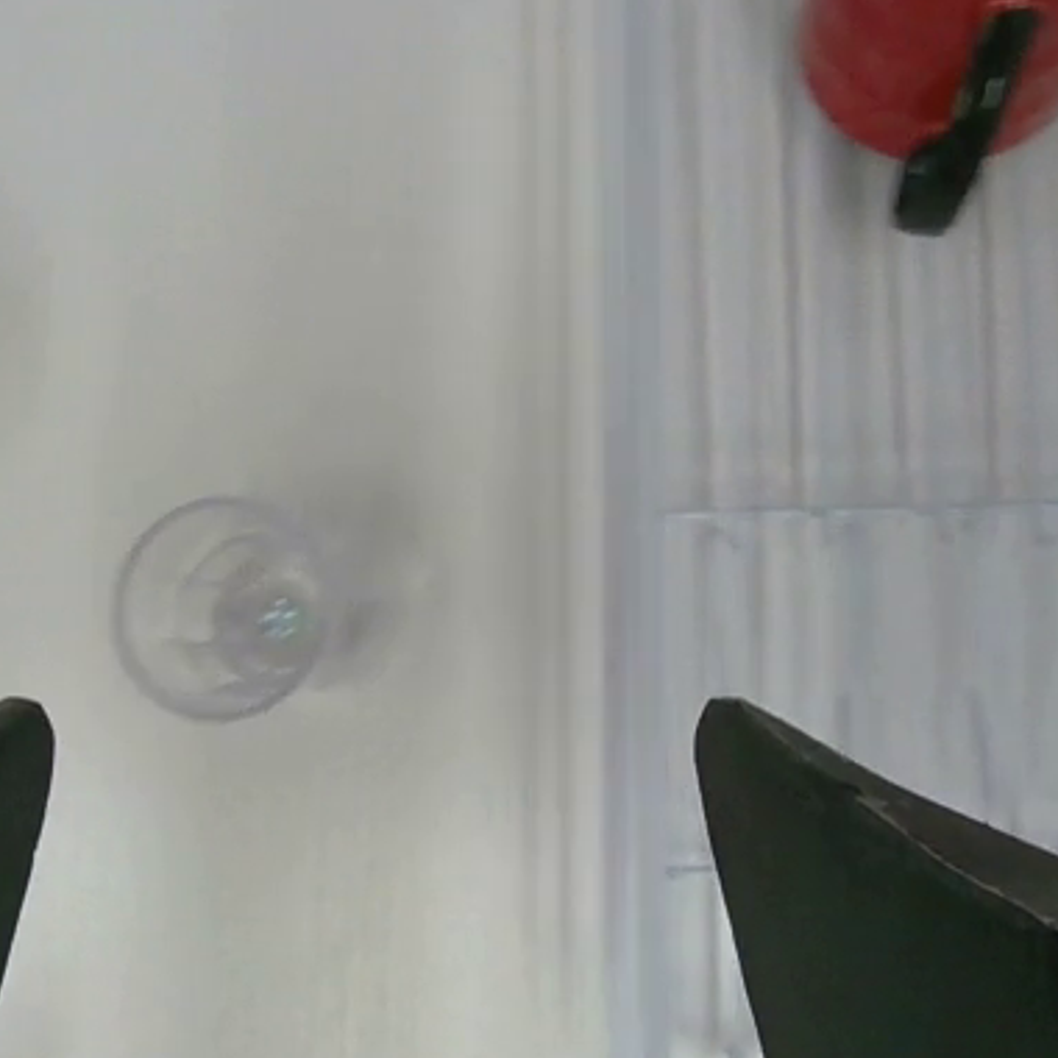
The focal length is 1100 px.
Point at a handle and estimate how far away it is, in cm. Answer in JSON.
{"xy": [939, 174], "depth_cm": 29.4}
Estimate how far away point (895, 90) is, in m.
0.313
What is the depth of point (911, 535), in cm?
34.7
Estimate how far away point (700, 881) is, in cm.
34.7
